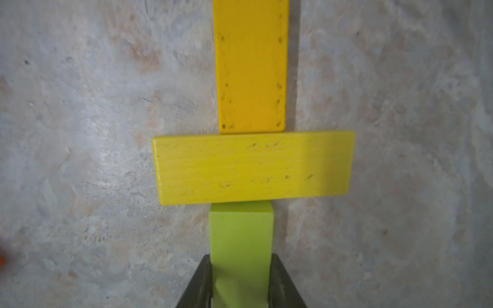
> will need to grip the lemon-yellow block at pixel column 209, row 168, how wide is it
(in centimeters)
2.9cm
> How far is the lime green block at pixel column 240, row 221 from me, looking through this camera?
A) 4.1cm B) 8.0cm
B
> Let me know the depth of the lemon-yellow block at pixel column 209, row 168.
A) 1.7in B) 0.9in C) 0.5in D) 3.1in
D
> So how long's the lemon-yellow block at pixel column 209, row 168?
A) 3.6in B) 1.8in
A
